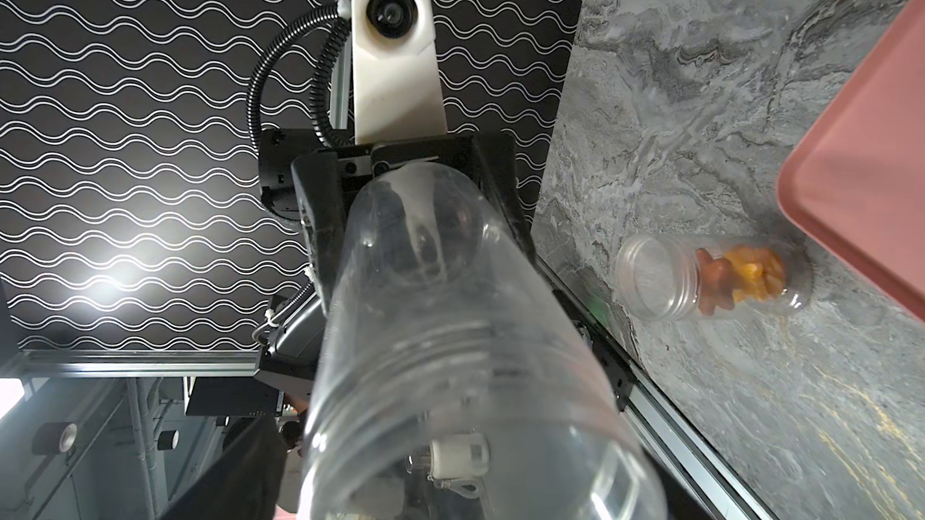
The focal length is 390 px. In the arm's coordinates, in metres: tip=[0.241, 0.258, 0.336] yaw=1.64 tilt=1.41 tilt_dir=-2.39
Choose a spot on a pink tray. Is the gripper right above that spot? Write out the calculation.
Pink tray: pixel (893, 175)
Going straight down, the gripper lands: right of the image
Offset right in the image: about -0.040 m
Offset up in the image: about 0.137 m
Image right, in the arm's axes = (cos(yaw), sin(yaw)) = (cos(1.64), sin(1.64)) = (-0.069, 0.998)
Image up, in the arm's axes = (-sin(yaw), cos(yaw)) = (-0.998, -0.069)
Move = offset right * image right + offset up * image up = -0.040 * (-0.069, 0.998) + 0.137 * (-0.998, -0.069) = (-0.134, -0.049) m
New position = tip + move = (0.241, 0.258) + (-0.134, -0.049) = (0.107, 0.209) m
Length of the move = sqrt((-0.134)^2 + (-0.049)^2) = 0.143 m
Lined up (within 0.02 m)? 0.143 >= 0.02, so no
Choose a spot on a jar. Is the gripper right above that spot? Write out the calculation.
Jar: pixel (682, 276)
Going straight down, the gripper lands: right of the image
Offset right in the image: about -0.113 m
Offset up in the image: about 0.085 m
Image right, in the arm's axes = (cos(yaw), sin(yaw)) = (cos(1.64), sin(1.64)) = (-0.069, 0.998)
Image up, in the arm's axes = (-sin(yaw), cos(yaw)) = (-0.998, -0.069)
Move = offset right * image right + offset up * image up = -0.113 * (-0.069, 0.998) + 0.085 * (-0.998, -0.069) = (-0.077, -0.119) m
New position = tip + move = (0.241, 0.258) + (-0.077, -0.119) = (0.164, 0.139) m
Length of the move = sqrt((-0.077)^2 + (-0.119)^2) = 0.142 m
Lined up (within 0.02 m)? 0.142 >= 0.02, so no
